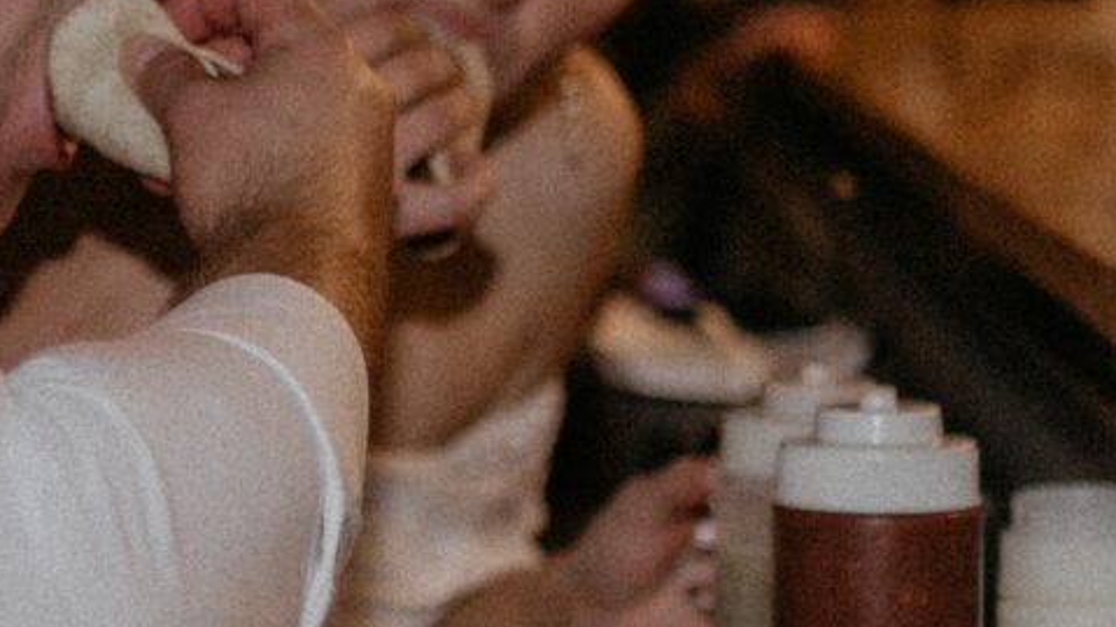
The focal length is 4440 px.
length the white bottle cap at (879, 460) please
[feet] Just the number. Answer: 0.2
